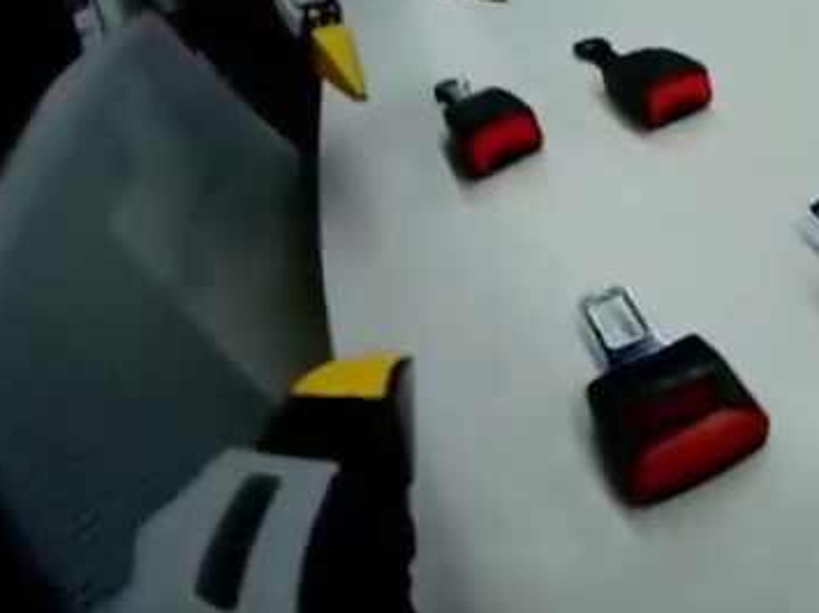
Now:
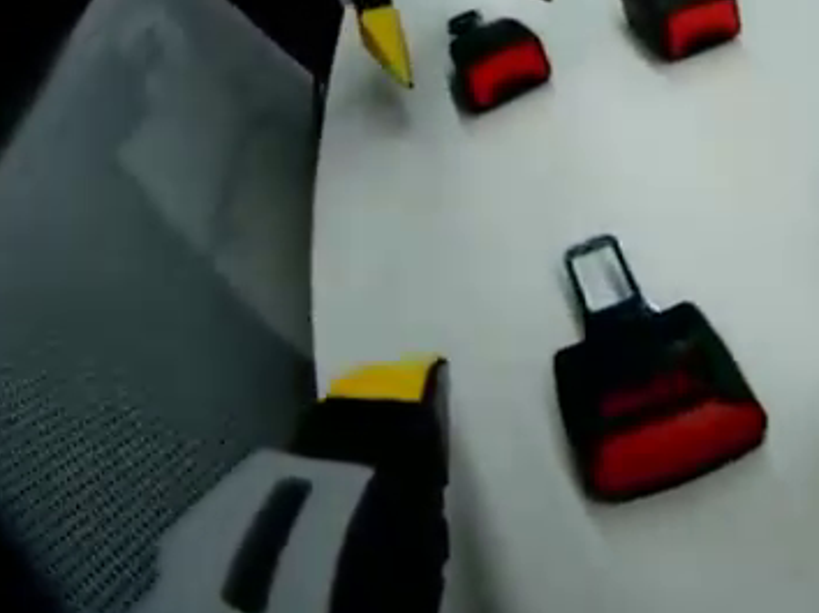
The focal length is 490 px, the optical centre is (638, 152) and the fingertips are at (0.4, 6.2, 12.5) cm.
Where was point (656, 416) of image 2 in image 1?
[677, 428]
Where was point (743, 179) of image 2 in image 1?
[723, 231]
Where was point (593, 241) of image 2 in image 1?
[605, 292]
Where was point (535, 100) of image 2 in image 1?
[530, 167]
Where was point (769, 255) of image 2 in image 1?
[750, 293]
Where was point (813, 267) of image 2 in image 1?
[786, 299]
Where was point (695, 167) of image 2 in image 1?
[680, 223]
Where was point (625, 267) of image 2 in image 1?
[635, 311]
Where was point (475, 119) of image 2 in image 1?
[474, 185]
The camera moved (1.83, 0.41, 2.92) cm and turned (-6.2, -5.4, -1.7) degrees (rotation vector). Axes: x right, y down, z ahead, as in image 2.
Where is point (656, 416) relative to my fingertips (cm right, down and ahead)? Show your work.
Match in image 1: (677, 428)
Lens distortion: noticeable, but triangulation still works here
Without the rotation = (677, 428) rotated by (6.2, 5.4, 1.7) degrees = (714, 366)
Shift in x = 714 − 656 = 58 px
Pixels from centre = 714 − 638 = 76 px
Depth = (focal length × move right − pixels from centre × move ahead) / shift = (490 × 1.83 − 76 × 2.92) / 58 = (896.7 − 221.92) / 58 = 674.78 / 58 = 11.6 cm
Right of the camera ≈ 0.5 cm
Down from the camera ≈ 7.0 cm
From the fingertips = (right, down, depth) − fingertips = (0.5, 7.0, 11.6) − (0.4, 6.2, 12.5) = (0.1, 0.8, -0.9) cm
Between the fingers? yes
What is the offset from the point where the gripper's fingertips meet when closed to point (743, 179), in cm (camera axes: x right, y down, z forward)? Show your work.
Match in image 1: (723, 231)
Lens distortion: small
Without the rotation = (723, 231) rotated by (6.2, 5.4, 1.7) degrees = (769, 182)
Shift in x = 769 − 743 = 26 px
Pixels from centre = 769 − 638 = 131 px
Depth = (focal length × move right − pixels from centre × move ahead) / shift = (490 × 1.83 − 131 × 2.92) / 26 = (896.7 − 382.52) / 26 = 514.18 / 26 = 19.8 cm
Right of the camera = (x − centre x) × depth / focal length = (743 − 638) × 19.8 / 490 = 4.2 cm
Down from the camera = (y − centre y) × depth / focal length = (179 − 152) × 19.8 / 490 = 1.1 cm
From the fingertips = (right, down, depth) − fingertips = (4.2, 1.1, 19.8) − (0.4, 6.2, 12.5) = (3.8, -5.1, 7.3) cm
Between the fingers? no
